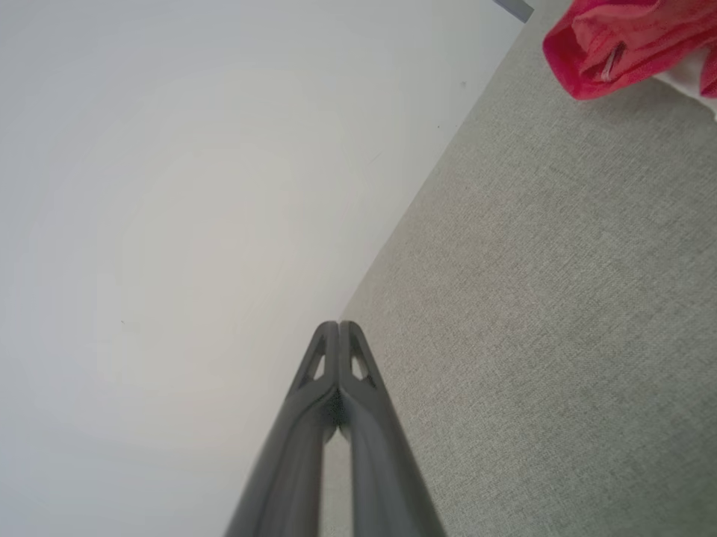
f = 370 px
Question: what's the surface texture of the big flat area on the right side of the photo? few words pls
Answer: fine speckled, fabric-like weave

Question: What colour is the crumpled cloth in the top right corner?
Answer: It's a bright pinkish red.

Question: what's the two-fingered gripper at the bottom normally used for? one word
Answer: Grasping

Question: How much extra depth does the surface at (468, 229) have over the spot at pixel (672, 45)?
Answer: The depth of the surface at (468, 229) exceeds that of the spot at pixel (672, 45) by 14.6 centimeters.

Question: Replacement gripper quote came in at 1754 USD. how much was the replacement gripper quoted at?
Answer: The replacement gripper was quoted at 1754 USD.

